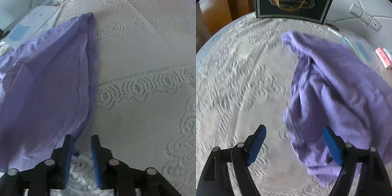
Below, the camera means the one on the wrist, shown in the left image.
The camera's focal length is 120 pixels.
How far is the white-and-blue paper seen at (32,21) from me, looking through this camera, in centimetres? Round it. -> Roughly 30cm.
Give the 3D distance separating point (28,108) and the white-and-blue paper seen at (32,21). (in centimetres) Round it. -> Roughly 31cm.
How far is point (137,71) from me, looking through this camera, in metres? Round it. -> Roughly 0.17m.
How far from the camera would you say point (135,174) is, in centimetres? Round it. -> Roughly 6cm.
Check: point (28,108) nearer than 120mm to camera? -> No.
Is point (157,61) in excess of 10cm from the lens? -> Yes.
